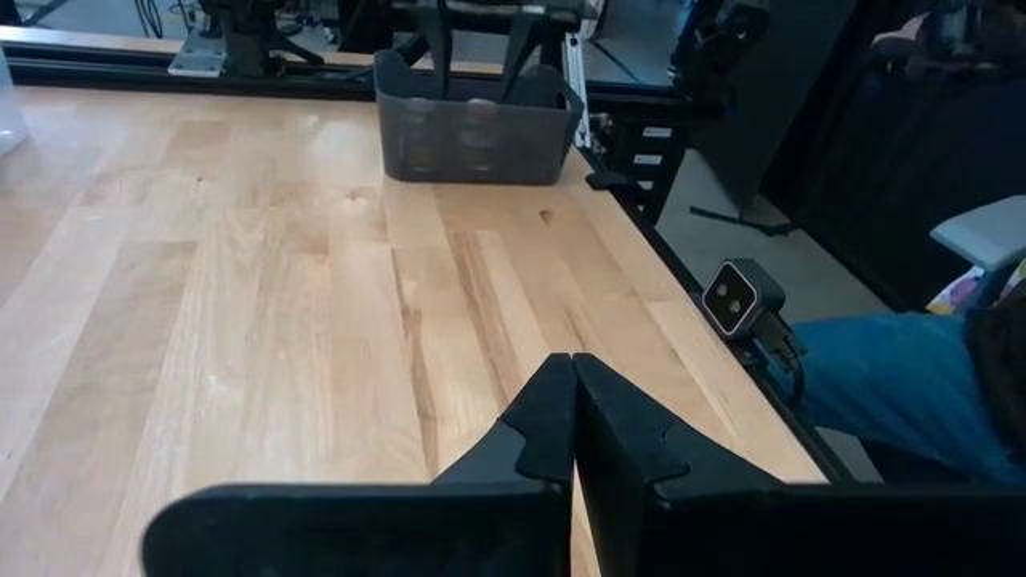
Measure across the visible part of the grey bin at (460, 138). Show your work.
Physical size ≈ 18.3 cm
Edges: (378, 113), (573, 133)
Size in the image = √((573 - 378)² + (133 - 113)²) = 196 px
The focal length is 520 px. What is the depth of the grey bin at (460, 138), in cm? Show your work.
Distance from the camera = focal length × physical size / size in the image = 520 × 18.3 / 196 = 48.6 cm
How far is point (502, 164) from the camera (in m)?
0.509
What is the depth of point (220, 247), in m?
0.380
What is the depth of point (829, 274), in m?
2.033
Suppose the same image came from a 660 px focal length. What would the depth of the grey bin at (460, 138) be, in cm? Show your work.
Distance from the camera = focal length × physical size / size in the image = 660 × 18.3 / 196 = 61.6 cm
